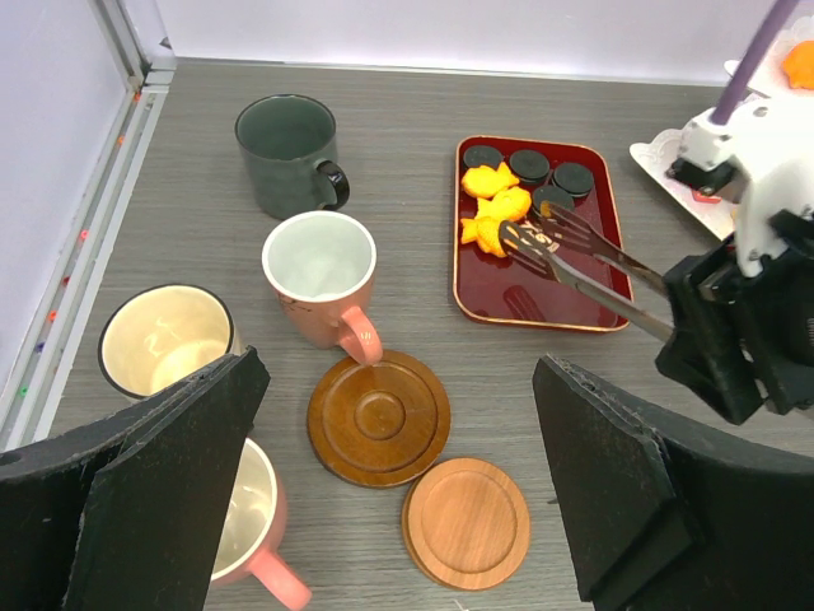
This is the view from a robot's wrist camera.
**Question:** Which word, right or left, makes 'the dark green mug located at <286, 133> is not to the ___ of the gripper' true from the camera's view?
a. left
b. right
**Answer:** b

**Question:** Sweeping left in the camera image, does the gripper travel toward or away from the cream mug located at <171, 330>?
a. toward
b. away from
**Answer:** a

**Question:** If x-coordinates increased from the right edge toward the left edge, would the cream mug located at <171, 330> have a higher x-coordinate than the pink mug located at <321, 251>?
a. yes
b. no
**Answer:** a

